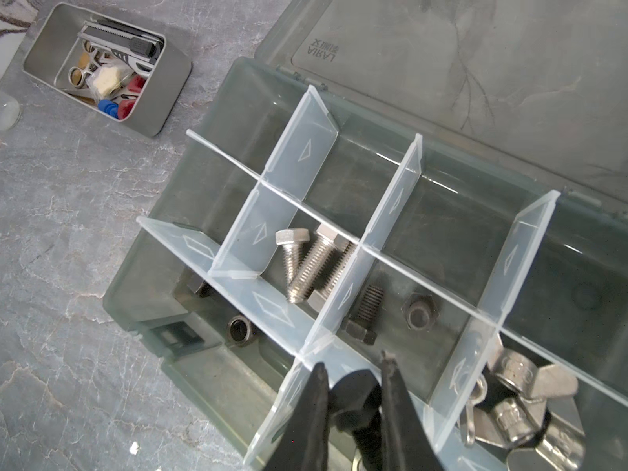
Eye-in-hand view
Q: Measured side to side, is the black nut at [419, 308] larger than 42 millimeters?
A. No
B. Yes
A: A
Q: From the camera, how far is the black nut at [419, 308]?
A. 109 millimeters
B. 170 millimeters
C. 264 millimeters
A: B
